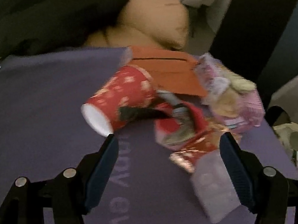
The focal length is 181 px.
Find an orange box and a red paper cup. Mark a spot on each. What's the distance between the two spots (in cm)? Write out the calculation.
Orange box: pixel (167, 72), depth: about 29.0 cm
Red paper cup: pixel (117, 105), depth: about 20.0 cm
Gap in the image plane: about 7.3 cm
Depth gap = 29.0 - 20.0 = 9.0 cm
Straight-line distance = sqrt(gap in the image plane^2 + depth gap^2) = sqrt(7.3^2 + 9.0^2) = 11.6 cm
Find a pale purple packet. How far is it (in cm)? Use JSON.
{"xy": [214, 190], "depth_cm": 17.8}
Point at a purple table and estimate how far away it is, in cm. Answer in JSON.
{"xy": [38, 140], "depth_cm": 18.1}
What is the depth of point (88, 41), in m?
0.45
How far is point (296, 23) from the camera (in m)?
0.36
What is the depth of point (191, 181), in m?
0.19
